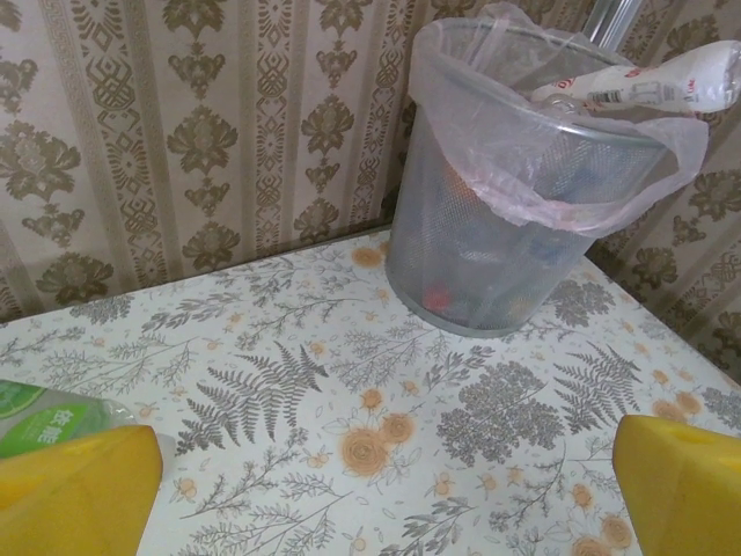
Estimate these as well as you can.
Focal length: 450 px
**Question:** Would moving the gripper 3 in in its pointing direction leave it still before the green-labelled bottle near (46,419)? Write 1 for yes and 0 for no.
**Answer:** 1

**Question:** How far must I translate sideways so my jaws align with the green-labelled bottle near (46,419), in inches?
**Answer:** left: 9.6 in

